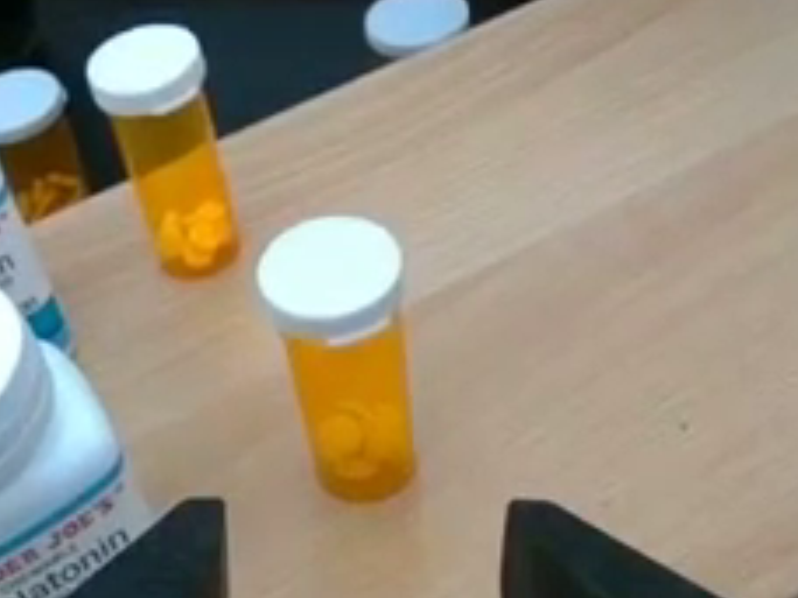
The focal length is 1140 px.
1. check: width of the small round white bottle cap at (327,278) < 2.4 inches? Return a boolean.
true
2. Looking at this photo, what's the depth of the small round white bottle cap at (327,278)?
Around 0.204 metres.
